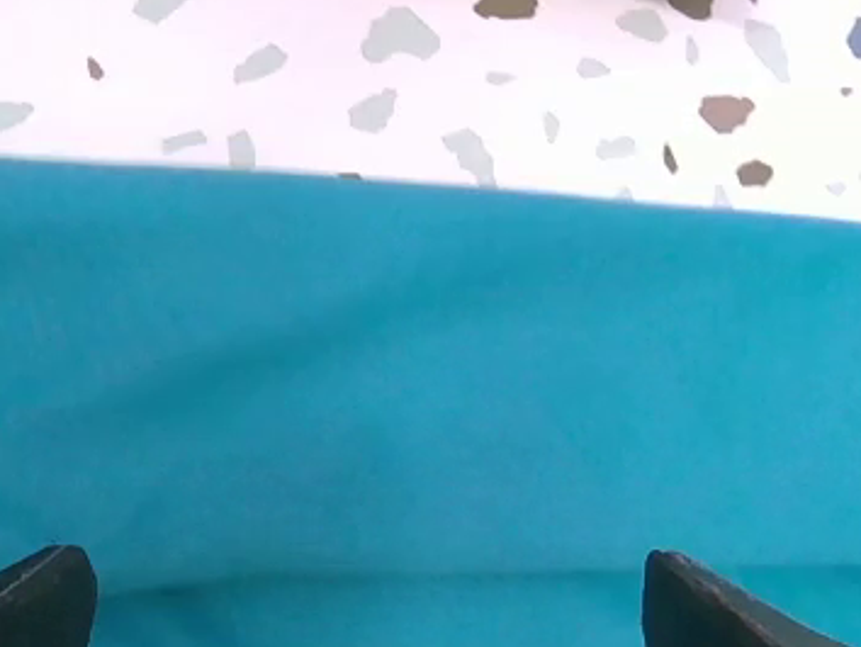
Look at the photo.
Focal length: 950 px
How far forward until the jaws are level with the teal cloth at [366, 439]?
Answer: The teal cloth at [366, 439]: 0.069 m.
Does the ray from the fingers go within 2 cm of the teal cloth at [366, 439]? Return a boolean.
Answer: False
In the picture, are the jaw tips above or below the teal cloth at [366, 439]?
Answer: In the picture, the jaw tips are below the teal cloth at [366, 439].
